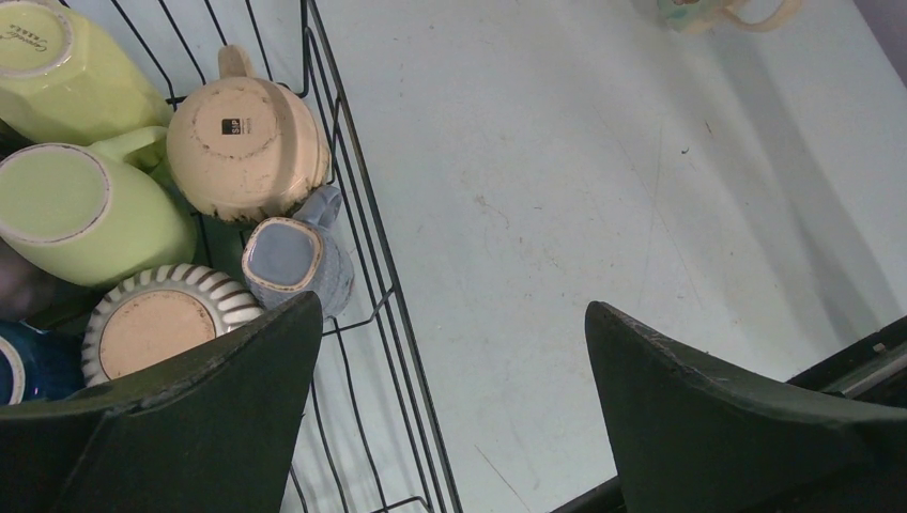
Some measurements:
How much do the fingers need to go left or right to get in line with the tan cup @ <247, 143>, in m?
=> left: 0.124 m
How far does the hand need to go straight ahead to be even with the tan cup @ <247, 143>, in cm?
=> about 14.8 cm
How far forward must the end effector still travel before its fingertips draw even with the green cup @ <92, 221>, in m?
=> about 0.086 m
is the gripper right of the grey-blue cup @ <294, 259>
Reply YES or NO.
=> YES
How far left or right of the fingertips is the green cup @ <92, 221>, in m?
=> left: 0.189 m
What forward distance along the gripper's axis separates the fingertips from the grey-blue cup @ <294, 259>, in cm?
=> about 8.8 cm
